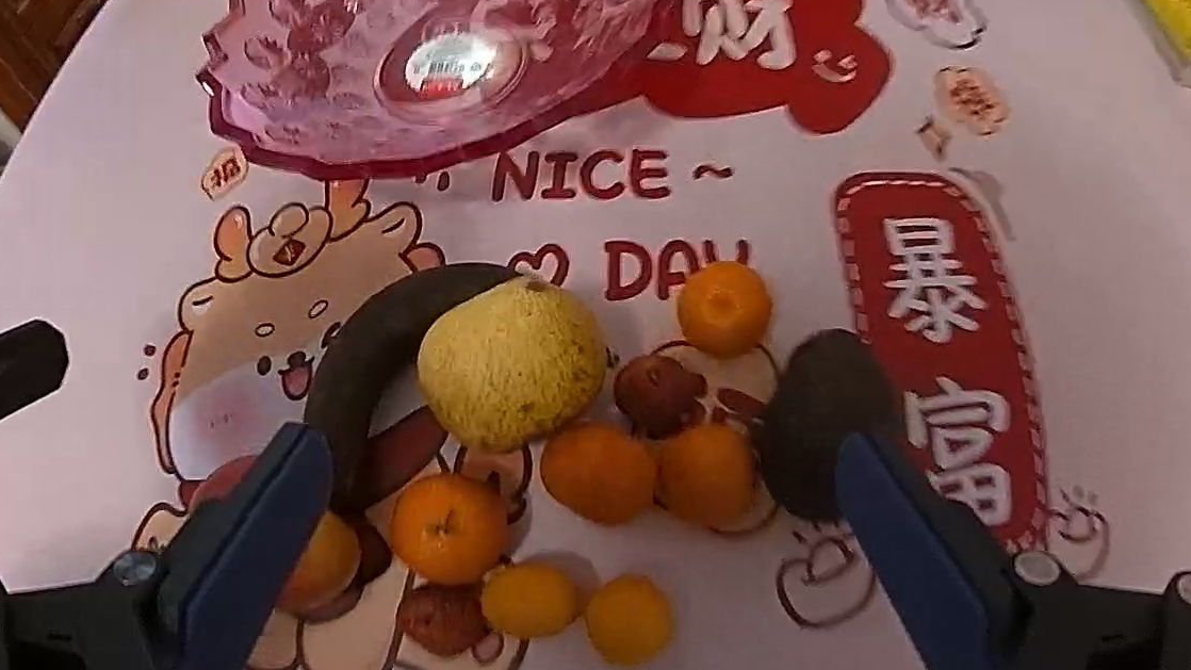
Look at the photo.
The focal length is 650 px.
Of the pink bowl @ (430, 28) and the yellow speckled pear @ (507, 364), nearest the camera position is the yellow speckled pear.
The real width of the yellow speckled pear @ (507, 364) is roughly 6.9 centimeters.
